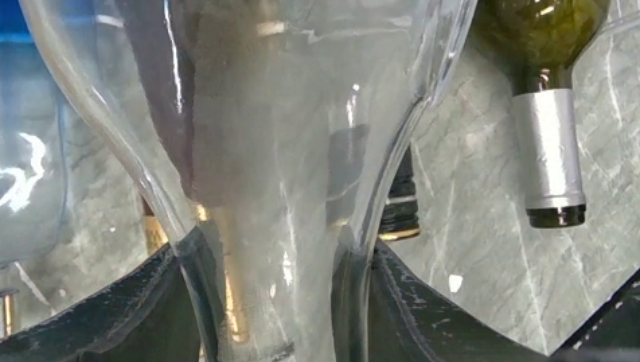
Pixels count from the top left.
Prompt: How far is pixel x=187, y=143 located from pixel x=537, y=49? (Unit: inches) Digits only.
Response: 8.4

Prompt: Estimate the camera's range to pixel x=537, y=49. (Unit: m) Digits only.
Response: 0.283

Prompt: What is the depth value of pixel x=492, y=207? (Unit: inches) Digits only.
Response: 13.2

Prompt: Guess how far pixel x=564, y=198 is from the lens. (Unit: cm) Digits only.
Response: 28.4

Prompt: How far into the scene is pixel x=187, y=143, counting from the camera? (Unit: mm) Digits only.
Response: 130

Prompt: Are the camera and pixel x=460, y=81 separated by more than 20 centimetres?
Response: Yes

